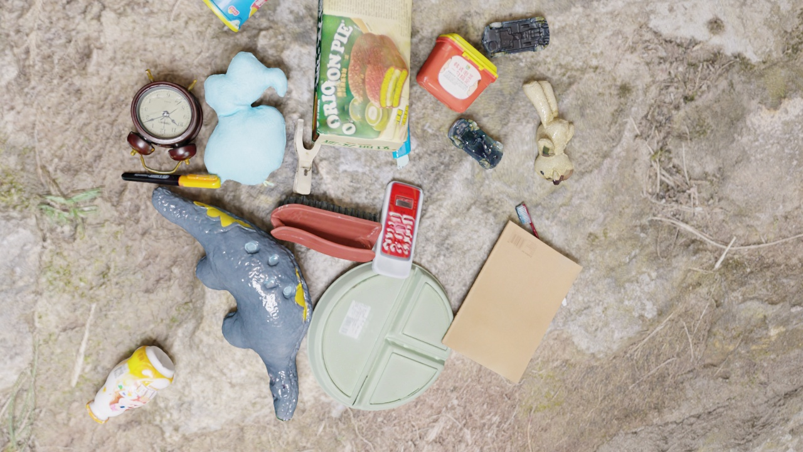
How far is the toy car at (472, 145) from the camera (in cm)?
83.3
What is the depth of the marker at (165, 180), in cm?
72.8
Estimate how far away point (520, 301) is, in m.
0.872
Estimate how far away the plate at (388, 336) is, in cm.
83.4
